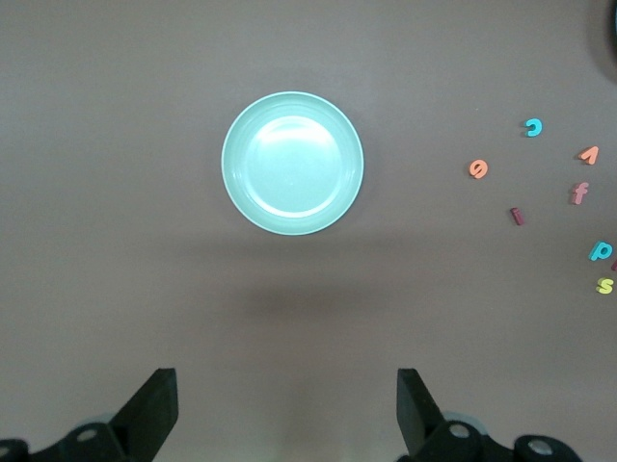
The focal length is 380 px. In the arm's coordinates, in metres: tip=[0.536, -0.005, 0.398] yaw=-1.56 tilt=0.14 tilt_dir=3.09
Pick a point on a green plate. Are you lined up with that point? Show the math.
Green plate: pixel (292, 163)
Where the gripper would land: (306, 217)
Gap right in the image ≈ -0.018 m
Gap up in the image ≈ 0.077 m
Image right, in the arm's axes = (cos(yaw), sin(yaw)) = (cos(-1.56), sin(-1.56)) = (0.011, -1.000)
Image up, in the arm's axes = (-sin(yaw), cos(yaw)) = (1.000, 0.011)
Move = gap right * image right + gap up * image up = -0.018 * (0.011, -1.000) + 0.077 * (1.000, 0.011) = (0.077, 0.019) m
Goal = tip + move = (0.536, -0.005) + (0.077, 0.019) = (0.613, 0.014) m
Length of the move = sqrt(0.077^2 + 0.019^2) = 0.079 m
Lined up (within 0.02 m)? 0.079 >= 0.02, so no
